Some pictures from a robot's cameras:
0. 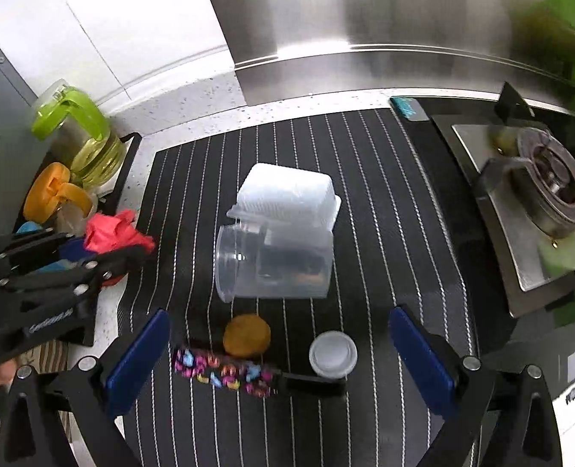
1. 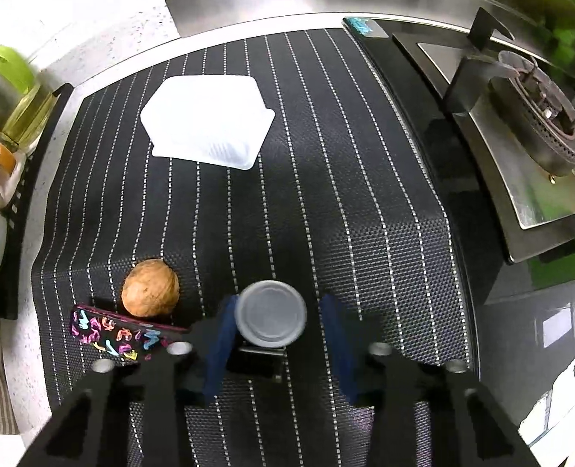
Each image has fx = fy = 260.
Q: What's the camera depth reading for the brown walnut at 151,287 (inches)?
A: Approx. 4.6in
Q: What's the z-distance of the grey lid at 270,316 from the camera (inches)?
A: Approx. 4.5in
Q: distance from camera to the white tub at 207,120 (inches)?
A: Approx. 4.9in
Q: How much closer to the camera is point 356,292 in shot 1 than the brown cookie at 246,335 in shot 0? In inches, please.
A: 1.7in
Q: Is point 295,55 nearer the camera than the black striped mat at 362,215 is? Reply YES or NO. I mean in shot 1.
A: NO
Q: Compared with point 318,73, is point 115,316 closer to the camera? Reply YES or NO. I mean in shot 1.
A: YES
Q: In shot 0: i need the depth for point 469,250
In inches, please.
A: Approx. 7.1in
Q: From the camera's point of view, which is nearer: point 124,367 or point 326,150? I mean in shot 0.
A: Point 124,367
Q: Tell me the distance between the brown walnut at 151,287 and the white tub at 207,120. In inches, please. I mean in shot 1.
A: Approx. 3.6in
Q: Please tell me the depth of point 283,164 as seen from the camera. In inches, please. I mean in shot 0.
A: Approx. 10.1in
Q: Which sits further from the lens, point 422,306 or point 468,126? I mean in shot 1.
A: Point 468,126
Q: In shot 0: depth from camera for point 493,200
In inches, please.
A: Approx. 7.3in
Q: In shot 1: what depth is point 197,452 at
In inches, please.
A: Approx. 4.1in
